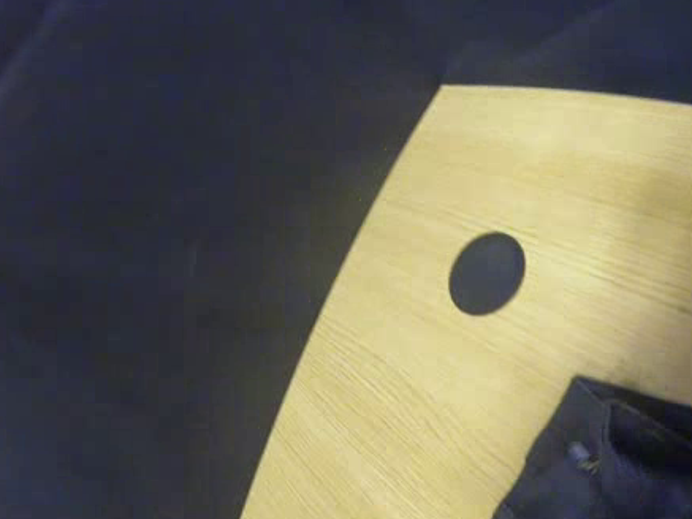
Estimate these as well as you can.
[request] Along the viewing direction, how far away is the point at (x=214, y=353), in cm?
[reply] Roughly 34.4 cm
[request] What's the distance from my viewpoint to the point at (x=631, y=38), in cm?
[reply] Roughly 40.2 cm
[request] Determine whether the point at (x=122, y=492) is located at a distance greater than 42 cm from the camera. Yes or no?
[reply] No
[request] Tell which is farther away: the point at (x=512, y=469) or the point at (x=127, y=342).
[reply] The point at (x=127, y=342)
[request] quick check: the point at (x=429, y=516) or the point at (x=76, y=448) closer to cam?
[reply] The point at (x=429, y=516)
